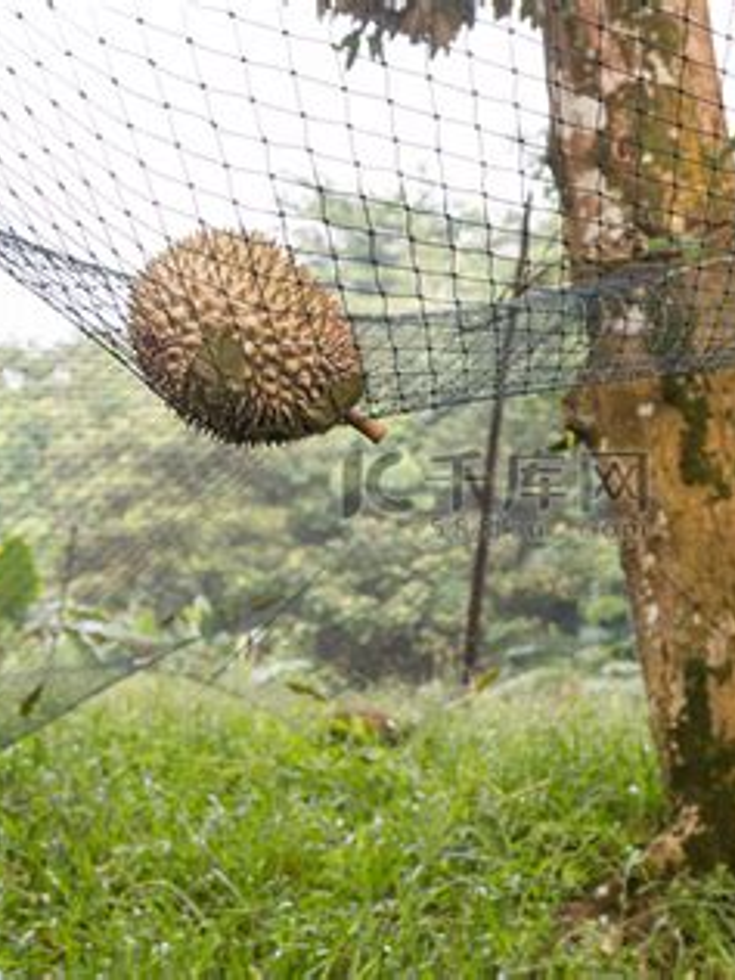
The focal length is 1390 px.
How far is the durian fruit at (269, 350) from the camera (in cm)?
147.9
